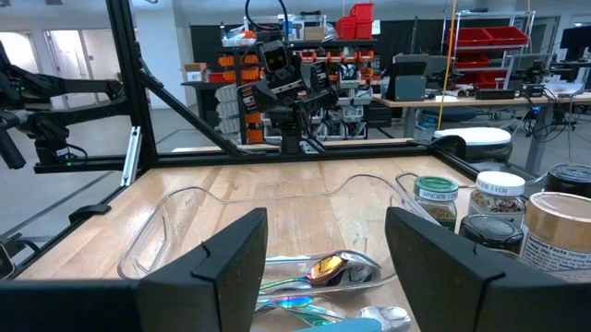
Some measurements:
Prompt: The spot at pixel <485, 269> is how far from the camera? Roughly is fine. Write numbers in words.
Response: six centimetres

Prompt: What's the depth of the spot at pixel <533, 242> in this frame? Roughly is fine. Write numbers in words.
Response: thirty-one centimetres

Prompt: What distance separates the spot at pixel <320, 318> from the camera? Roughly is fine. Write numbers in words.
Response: twenty-seven centimetres

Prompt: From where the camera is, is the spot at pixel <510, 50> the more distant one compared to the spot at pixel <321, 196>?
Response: yes

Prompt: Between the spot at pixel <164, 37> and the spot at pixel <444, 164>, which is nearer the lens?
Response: the spot at pixel <444, 164>

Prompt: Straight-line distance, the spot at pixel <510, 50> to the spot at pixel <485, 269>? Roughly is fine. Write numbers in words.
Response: three hundred seventy-two centimetres

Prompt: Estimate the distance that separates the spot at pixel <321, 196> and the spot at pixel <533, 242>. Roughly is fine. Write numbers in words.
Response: twenty-seven centimetres

